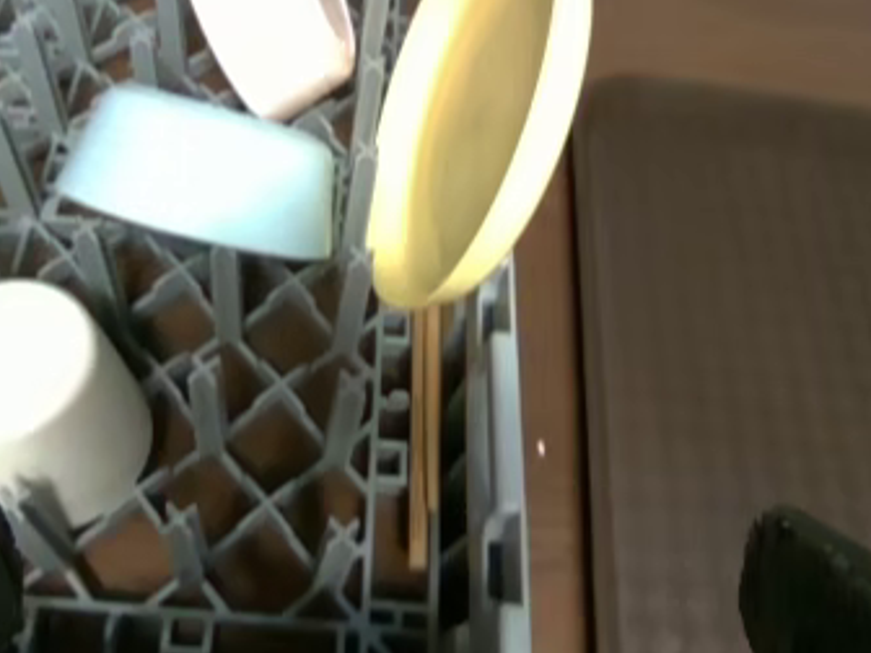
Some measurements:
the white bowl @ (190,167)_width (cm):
5.0
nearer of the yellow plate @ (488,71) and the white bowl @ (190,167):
white bowl
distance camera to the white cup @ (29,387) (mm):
274
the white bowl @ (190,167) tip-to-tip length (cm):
10.4
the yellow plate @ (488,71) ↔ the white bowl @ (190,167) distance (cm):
15.0
